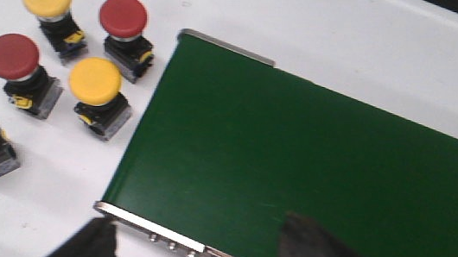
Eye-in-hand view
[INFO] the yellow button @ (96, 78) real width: 3.7 centimeters
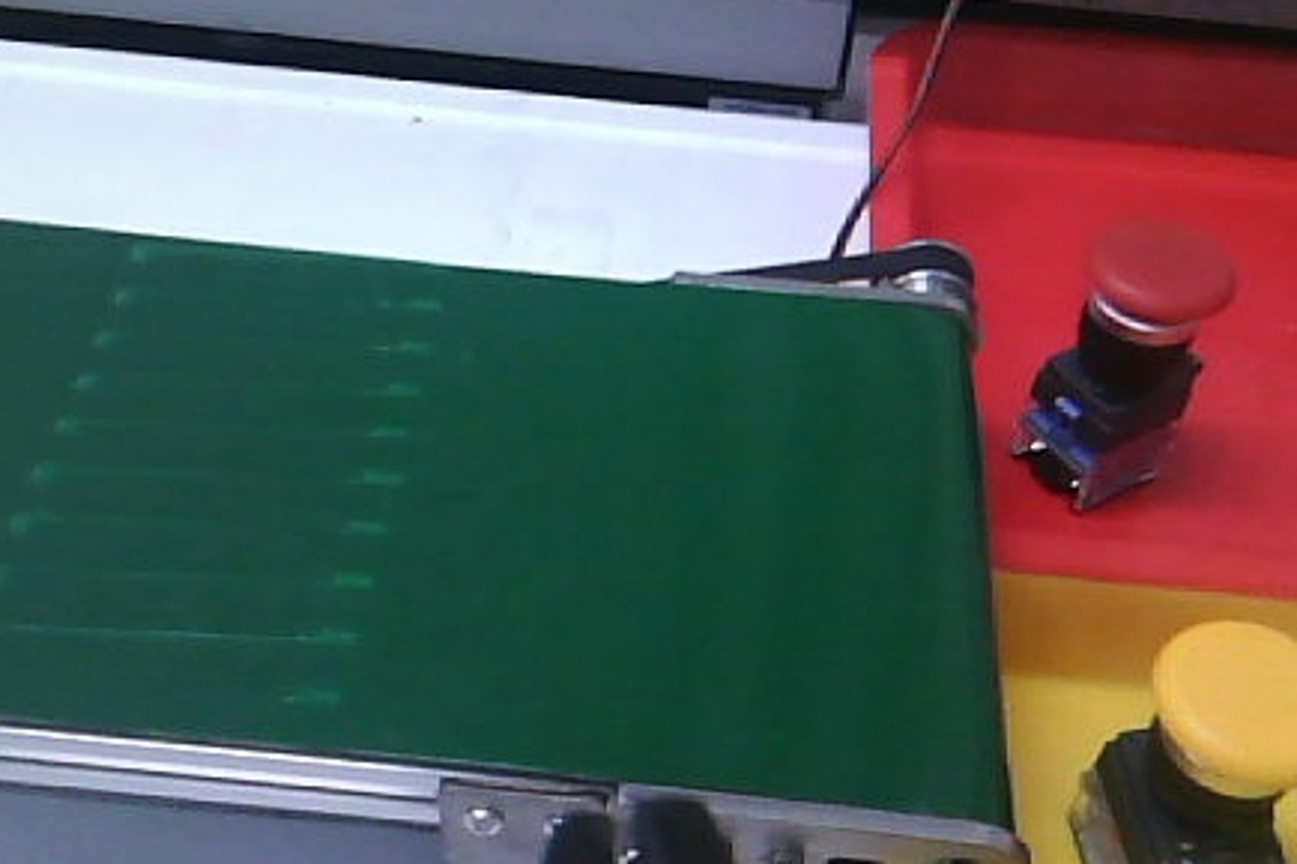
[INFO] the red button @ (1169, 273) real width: 3.5 centimeters
